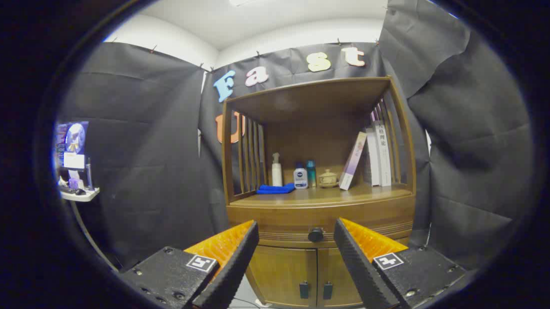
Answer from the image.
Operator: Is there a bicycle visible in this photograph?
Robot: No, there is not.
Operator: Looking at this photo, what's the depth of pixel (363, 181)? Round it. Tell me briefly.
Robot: 63 centimeters.
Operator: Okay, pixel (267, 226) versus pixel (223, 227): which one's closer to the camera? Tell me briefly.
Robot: Pixel (267, 226), it seems.
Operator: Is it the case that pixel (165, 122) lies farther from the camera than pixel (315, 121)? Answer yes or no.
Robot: Yes
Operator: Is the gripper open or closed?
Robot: It is open.
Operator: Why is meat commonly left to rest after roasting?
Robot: Resting allows the juices to redistribute, so that less liquid is lost when the meat is carved.
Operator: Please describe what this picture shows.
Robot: The picture shows a two-fingered gripper facing a wooden cabinet that holds bottles, a blue item and several upright books, with dark sheeting and colorful letters on the walls behind it.
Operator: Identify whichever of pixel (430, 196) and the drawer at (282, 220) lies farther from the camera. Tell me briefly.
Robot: It would be pixel (430, 196).
